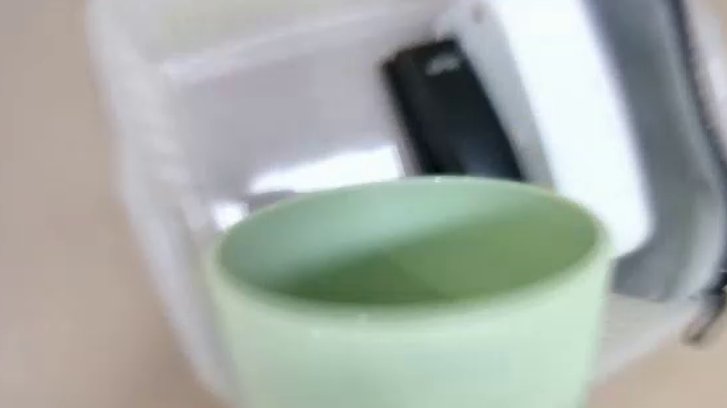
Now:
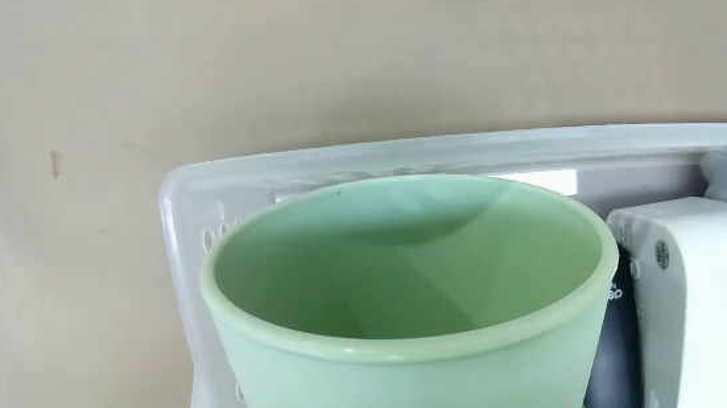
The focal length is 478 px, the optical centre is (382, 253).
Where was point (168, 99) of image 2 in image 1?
[79, 23]
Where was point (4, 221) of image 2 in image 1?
out of view
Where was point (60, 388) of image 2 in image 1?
out of view
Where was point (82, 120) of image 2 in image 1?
[5, 58]
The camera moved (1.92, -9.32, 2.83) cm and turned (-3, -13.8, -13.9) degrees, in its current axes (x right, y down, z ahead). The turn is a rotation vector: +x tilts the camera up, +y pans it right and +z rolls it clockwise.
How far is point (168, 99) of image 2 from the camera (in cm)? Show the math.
In image 1: (79, 23)
Lens distortion: too large to triangulate
Depth ≈ 18.8 cm
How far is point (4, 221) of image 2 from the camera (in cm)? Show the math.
In image 1: out of view, so can't triangulate
Depth ≈ 19.9 cm
